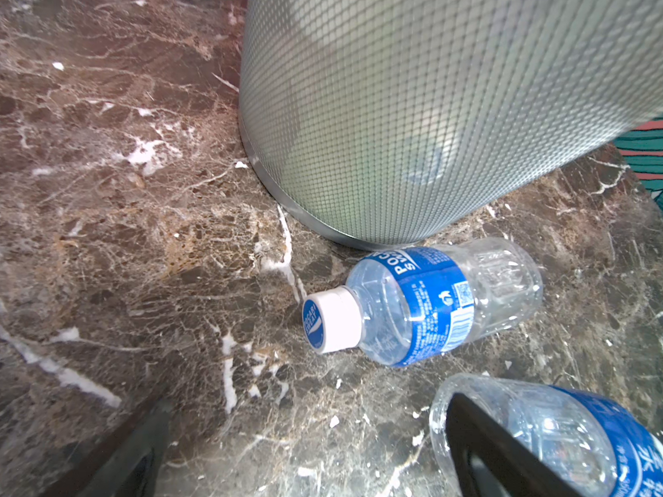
Query: Is the arm less likely to bump nearby things while moving the white cap at pixel column 332, row 316 than while moving the blue-labelled bottle at pixel column 418, row 300?
A: no B: yes
Result: B: yes
Query: Would a photo of the white cap at pixel column 332, row 316 taken from the same distance as one of the blue-labelled bottle at pixel column 418, row 300 show it larger?
A: yes B: no
Result: B: no
